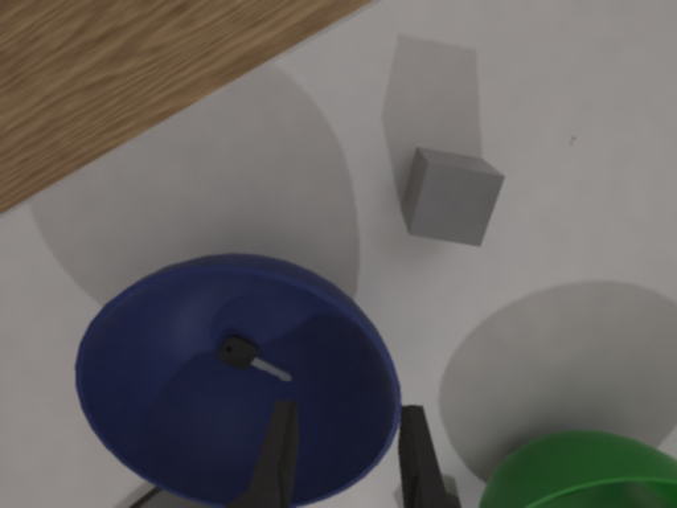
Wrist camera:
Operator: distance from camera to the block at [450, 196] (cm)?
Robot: 17.9 centimeters.
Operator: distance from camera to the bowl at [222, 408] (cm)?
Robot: 26.0 centimeters.
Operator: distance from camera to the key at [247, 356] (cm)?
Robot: 25.0 centimeters.
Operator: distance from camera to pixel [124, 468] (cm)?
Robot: 30.7 centimeters.
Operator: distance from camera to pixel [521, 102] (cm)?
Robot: 19.4 centimeters.
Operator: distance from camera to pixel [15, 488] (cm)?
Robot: 31.9 centimeters.
